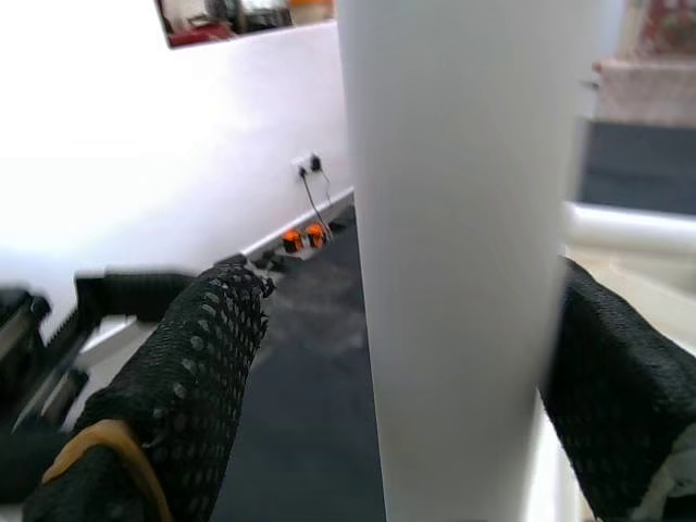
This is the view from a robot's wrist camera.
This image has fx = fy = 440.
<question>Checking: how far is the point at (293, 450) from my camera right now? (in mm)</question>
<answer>It's about 245 millimeters away.</answer>
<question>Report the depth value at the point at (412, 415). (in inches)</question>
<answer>Roughly 3.0 inches from the viewpoint.</answer>
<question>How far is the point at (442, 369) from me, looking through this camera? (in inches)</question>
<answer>Estimated at 2.7 inches.</answer>
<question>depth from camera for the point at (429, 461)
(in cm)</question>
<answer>Roughly 8.1 centimeters.</answer>
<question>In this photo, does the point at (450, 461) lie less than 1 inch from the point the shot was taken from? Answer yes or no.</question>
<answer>no</answer>
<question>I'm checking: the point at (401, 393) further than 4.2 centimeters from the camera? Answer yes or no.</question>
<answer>yes</answer>
